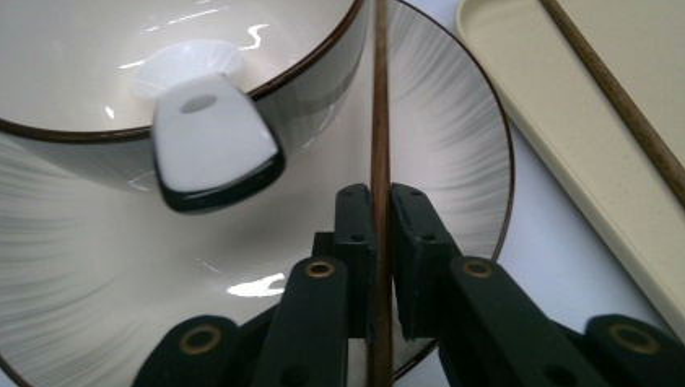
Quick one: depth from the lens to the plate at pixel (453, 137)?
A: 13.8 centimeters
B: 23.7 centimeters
A
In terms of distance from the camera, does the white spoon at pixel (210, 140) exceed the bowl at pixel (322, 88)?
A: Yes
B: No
B
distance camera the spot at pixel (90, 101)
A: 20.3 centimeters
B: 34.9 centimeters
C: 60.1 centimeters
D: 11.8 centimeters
D
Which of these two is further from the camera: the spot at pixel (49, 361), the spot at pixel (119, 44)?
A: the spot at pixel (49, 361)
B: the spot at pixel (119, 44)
B
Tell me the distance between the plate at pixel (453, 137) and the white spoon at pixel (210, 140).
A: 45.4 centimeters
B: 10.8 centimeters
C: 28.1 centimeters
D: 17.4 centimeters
B
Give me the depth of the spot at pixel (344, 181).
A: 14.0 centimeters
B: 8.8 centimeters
A
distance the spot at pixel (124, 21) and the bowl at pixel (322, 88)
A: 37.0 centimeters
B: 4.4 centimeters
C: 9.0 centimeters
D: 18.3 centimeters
C
